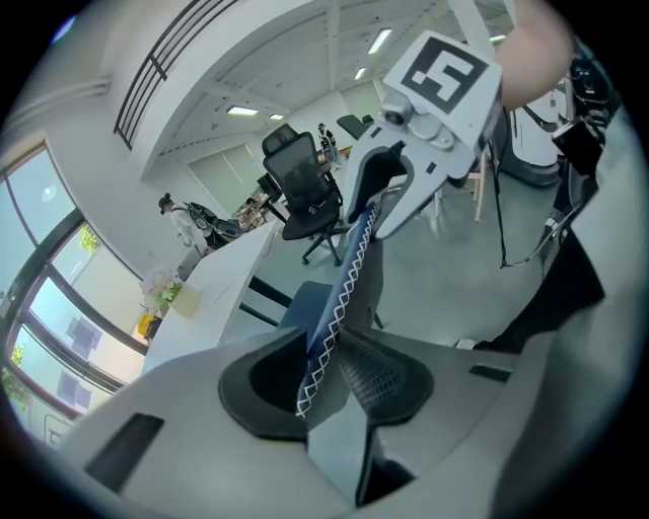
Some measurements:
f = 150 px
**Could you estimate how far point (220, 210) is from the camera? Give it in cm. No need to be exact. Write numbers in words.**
Three hundred forty-five centimetres.

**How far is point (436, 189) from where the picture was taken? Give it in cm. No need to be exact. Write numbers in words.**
Eleven centimetres.

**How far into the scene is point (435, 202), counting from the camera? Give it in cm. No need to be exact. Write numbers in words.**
One hundred eleven centimetres.

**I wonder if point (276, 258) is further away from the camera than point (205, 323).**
Yes.

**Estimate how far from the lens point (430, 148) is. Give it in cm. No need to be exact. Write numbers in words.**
Ten centimetres.

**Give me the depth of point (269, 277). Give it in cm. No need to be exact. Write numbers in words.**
One hundred seventy-seven centimetres.

